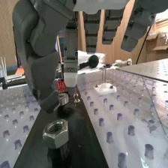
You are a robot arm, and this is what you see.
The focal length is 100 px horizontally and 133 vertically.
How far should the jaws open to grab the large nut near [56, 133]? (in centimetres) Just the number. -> 1.8
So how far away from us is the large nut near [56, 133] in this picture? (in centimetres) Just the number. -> 7.3
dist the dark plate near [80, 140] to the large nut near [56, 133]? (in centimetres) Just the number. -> 2.6
